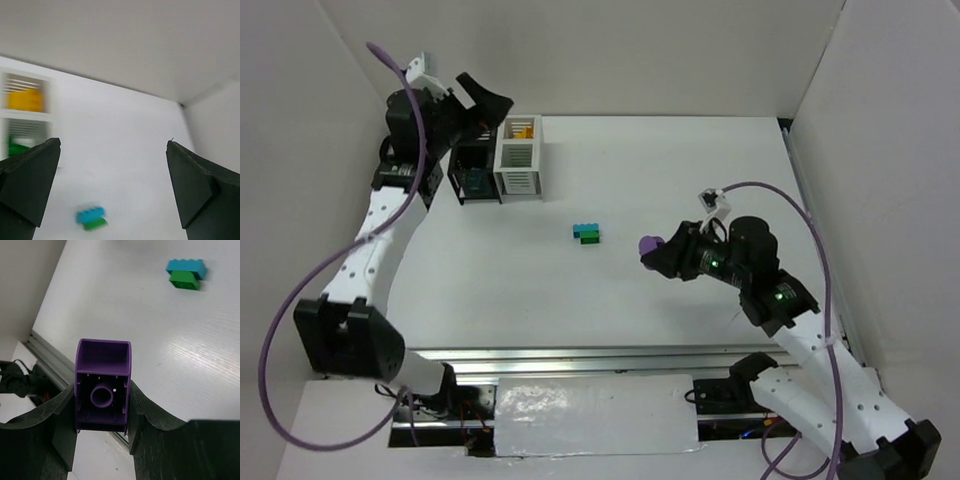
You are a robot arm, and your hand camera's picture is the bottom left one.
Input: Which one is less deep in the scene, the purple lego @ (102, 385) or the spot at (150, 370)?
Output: It's the purple lego @ (102, 385).
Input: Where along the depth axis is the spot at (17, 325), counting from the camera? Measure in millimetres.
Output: Somewhere near 740 mm.
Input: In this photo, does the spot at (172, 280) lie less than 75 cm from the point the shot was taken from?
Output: yes
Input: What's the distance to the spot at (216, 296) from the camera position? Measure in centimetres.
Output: Approximately 33.0 cm.
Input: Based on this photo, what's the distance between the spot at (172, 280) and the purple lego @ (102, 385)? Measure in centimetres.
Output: Close to 30.1 cm.
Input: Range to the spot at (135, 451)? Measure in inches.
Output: 3.1 in, roughly.
